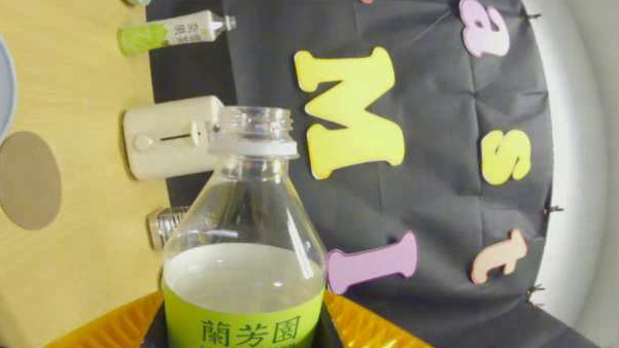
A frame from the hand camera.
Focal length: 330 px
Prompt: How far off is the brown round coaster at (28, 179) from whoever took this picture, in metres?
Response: Roughly 0.244 m from the viewpoint.

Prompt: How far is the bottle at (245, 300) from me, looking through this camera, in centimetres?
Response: That's 9.8 cm.

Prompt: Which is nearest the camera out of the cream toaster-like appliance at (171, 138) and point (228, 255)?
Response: It looks like point (228, 255) is nearer.

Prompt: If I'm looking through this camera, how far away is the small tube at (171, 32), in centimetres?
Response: The small tube at (171, 32) sits about 48.1 cm away.

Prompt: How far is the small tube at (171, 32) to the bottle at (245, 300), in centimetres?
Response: Close to 54.4 cm.

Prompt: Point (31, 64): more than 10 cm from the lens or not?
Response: Yep

